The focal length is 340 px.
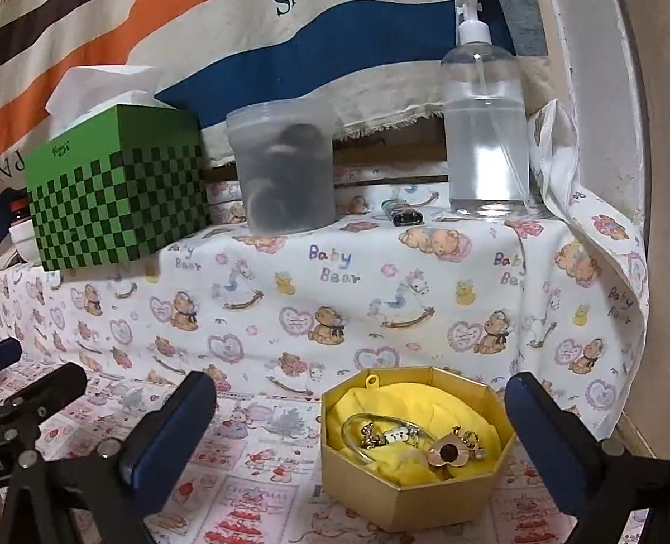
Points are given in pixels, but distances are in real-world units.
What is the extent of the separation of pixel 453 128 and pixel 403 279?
128 mm

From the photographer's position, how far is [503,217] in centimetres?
22.8

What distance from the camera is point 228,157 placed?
1.087 ft

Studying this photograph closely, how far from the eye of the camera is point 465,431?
0.627 ft

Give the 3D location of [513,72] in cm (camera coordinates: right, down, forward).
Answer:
(13.7, -15.9, 20.8)

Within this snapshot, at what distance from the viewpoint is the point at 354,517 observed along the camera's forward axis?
155 mm

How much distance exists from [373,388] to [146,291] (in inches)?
8.60

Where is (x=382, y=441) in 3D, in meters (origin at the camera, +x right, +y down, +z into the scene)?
(0.028, 0.106, 0.194)

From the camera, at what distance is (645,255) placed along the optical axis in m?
0.182

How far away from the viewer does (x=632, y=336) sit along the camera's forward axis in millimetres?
196

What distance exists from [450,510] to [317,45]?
35.2cm

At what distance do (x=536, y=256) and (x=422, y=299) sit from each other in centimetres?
8.6

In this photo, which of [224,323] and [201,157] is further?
[201,157]

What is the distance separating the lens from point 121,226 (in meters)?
0.243

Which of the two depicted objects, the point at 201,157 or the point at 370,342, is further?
the point at 201,157

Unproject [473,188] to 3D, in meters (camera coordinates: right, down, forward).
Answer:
(0.110, -0.067, 0.252)

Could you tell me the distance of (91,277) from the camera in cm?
29.3

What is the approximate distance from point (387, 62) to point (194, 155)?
217mm

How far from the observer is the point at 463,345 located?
0.783ft

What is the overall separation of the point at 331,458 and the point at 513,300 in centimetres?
16.7
